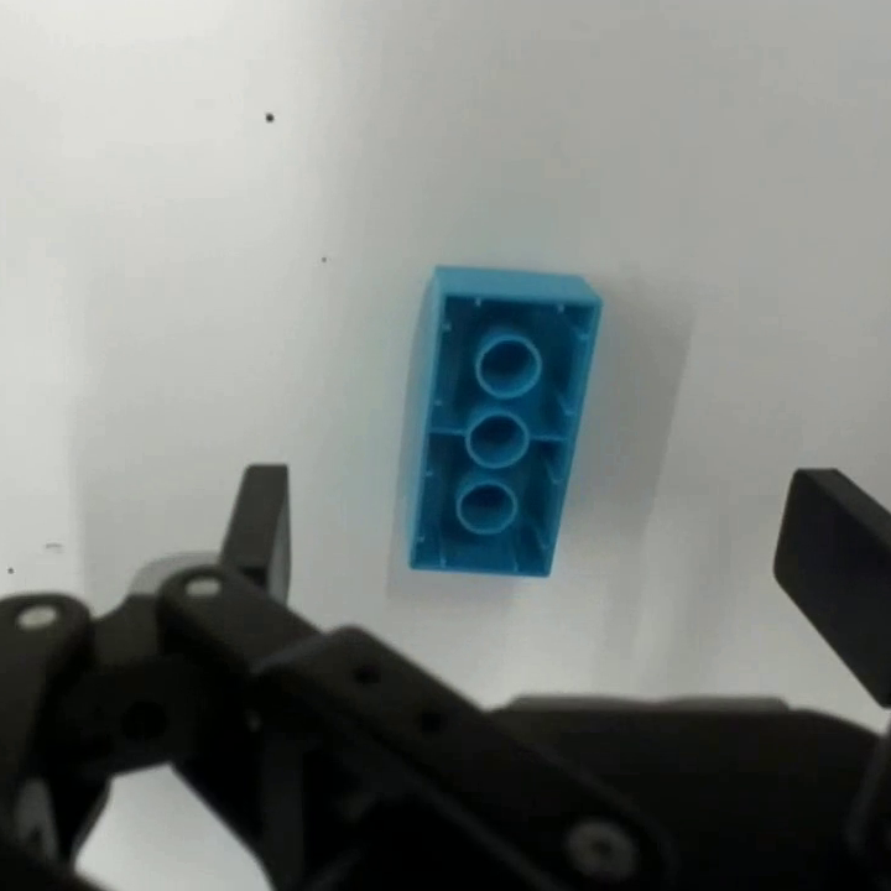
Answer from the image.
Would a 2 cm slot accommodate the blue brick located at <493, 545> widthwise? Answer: no
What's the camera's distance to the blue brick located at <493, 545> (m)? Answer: approximately 0.21 m
